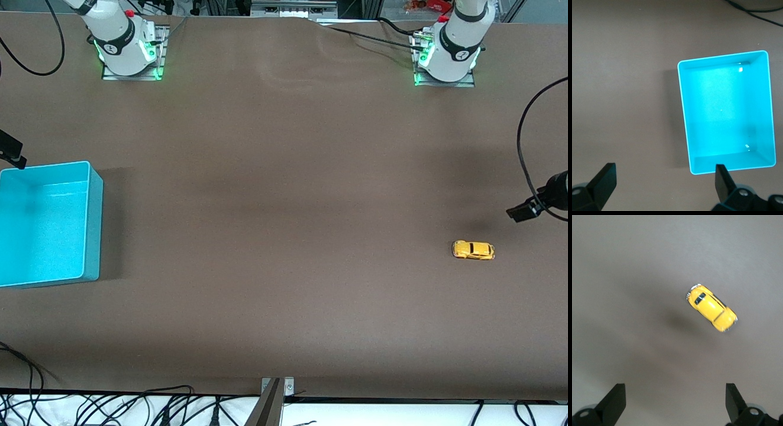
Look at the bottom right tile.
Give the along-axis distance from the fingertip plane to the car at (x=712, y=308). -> 15.8 centimeters.
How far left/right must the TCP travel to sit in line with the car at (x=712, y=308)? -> 5.7 centimeters to the right.
